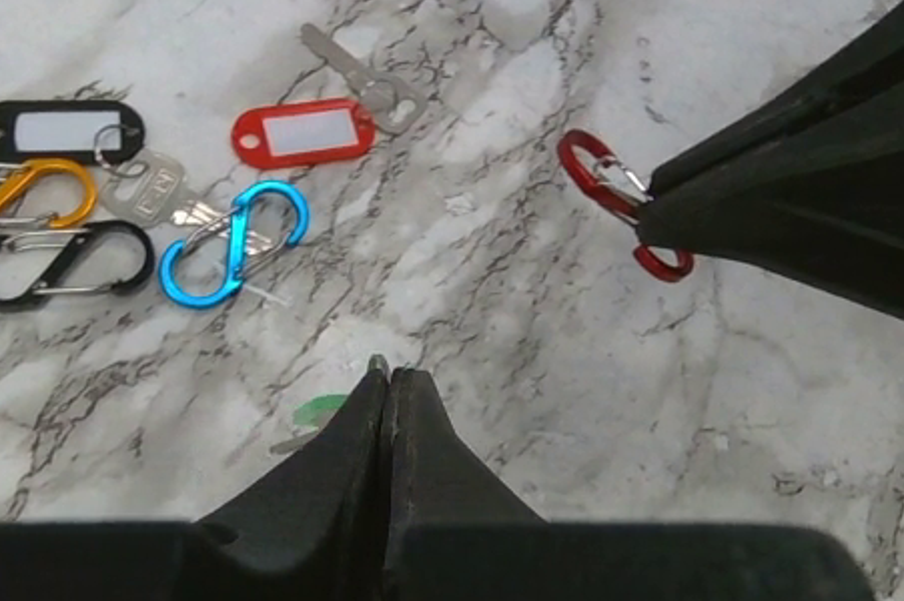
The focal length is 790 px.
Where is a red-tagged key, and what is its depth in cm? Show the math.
Pixel: (317, 131)
Opposite edges: (233, 142), (373, 126)
Span in the image = sqrt((373 - 233)^2 + (142 - 126)^2) = 141 px
Physical span: about 4.7 cm
Depth = focal length * physical span / span in the image = 790 * 4.7 / 141 = 26.3 cm
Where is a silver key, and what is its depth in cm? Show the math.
Pixel: (379, 91)
Opposite edges: (316, 26), (412, 122)
Span in the image = sqrt((412 - 316)^2 + (122 - 26)^2) = 136 px
Physical span: about 4.9 cm
Depth = focal length * physical span / span in the image = 790 * 4.9 / 136 = 28.5 cm
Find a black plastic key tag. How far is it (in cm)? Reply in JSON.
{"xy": [15, 131], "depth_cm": 23.5}
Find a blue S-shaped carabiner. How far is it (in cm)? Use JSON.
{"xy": [237, 261], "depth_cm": 23.8}
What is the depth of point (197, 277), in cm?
23.8
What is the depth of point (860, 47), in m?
0.171
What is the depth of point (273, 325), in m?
0.240
